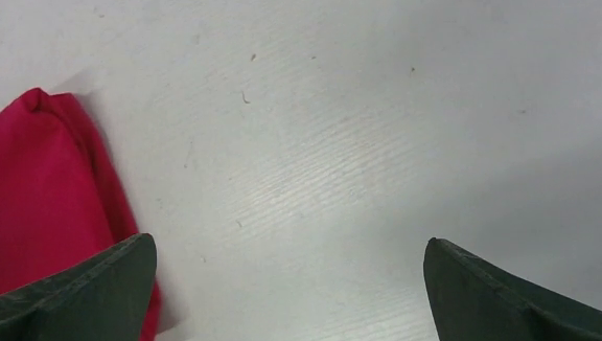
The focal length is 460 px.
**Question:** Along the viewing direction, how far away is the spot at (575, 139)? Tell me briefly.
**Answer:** Somewhere near 24.8 cm.

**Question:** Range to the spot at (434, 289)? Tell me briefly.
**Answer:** Looks like 13.8 cm.

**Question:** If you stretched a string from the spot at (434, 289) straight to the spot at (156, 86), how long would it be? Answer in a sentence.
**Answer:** They're about 25.7 cm apart.

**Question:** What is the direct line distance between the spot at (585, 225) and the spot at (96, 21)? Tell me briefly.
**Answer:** Best guess: 35.3 cm.

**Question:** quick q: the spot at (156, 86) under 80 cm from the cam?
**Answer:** Yep

